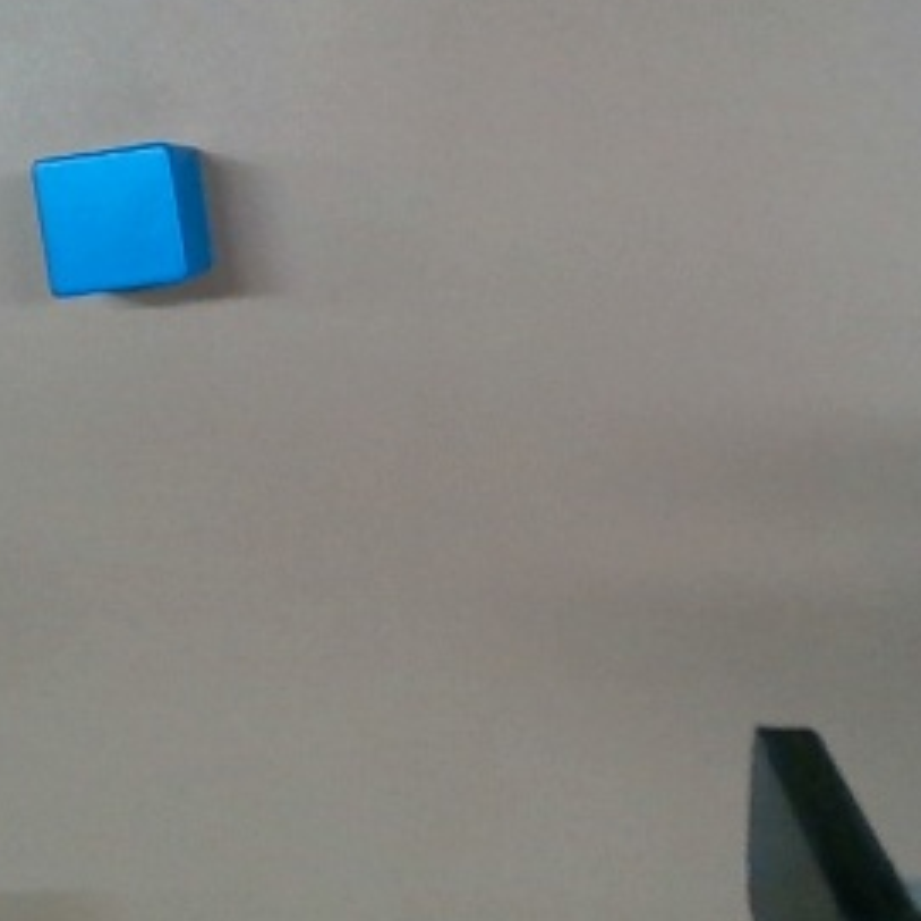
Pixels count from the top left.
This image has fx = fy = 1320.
**Question:** How far does the camera sit from the blue block at <120, 209>?
**Answer:** The blue block at <120, 209> sits about 456 mm away.

**Question:** need width of the blue block at <120, 209>
**Answer:** About 56 mm.

